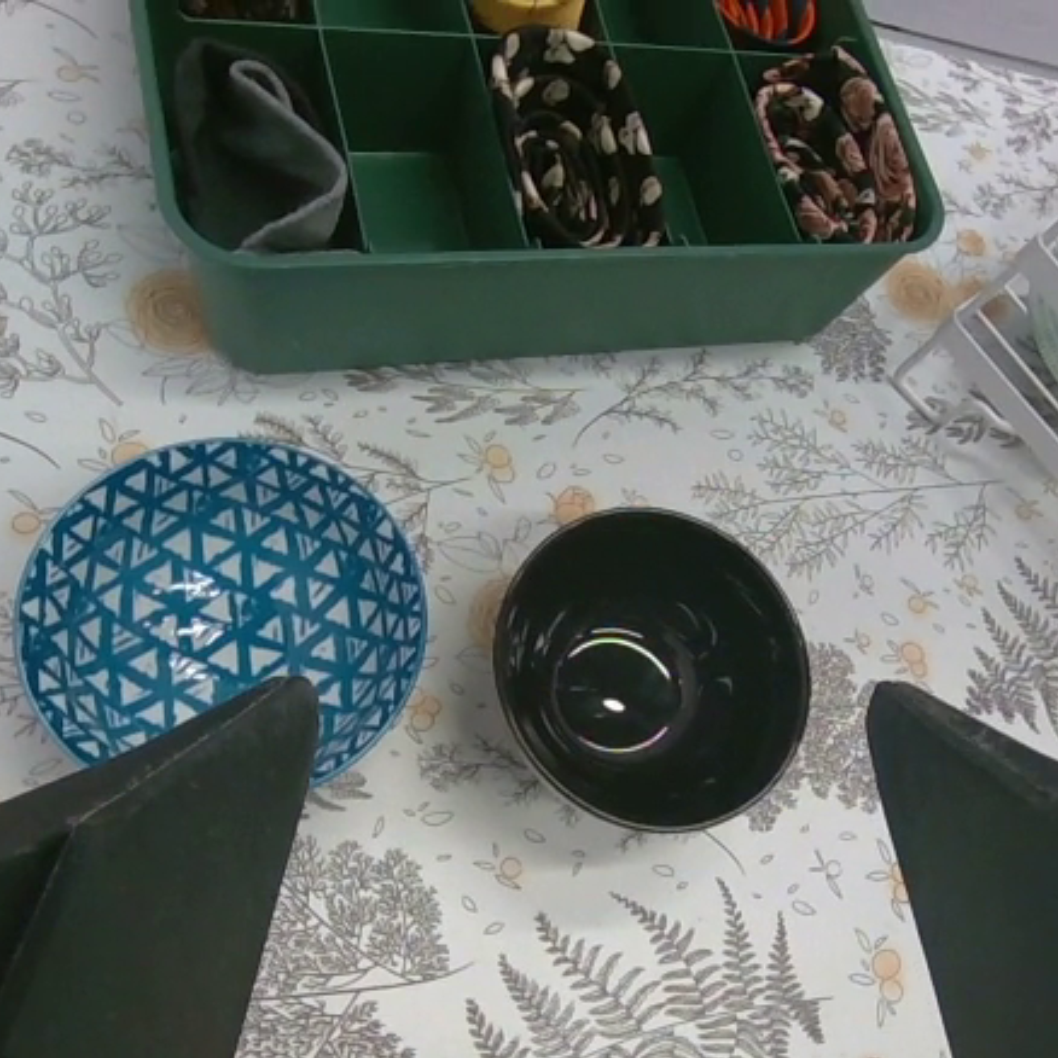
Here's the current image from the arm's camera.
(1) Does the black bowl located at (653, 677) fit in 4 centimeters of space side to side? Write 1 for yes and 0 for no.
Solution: 0
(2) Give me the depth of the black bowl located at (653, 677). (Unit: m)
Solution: 0.365
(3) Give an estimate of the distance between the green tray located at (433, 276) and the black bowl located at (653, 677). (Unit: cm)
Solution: 16.6
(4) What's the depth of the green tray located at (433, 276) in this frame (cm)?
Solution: 32.4
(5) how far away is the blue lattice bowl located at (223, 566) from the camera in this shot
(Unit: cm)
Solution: 33.0
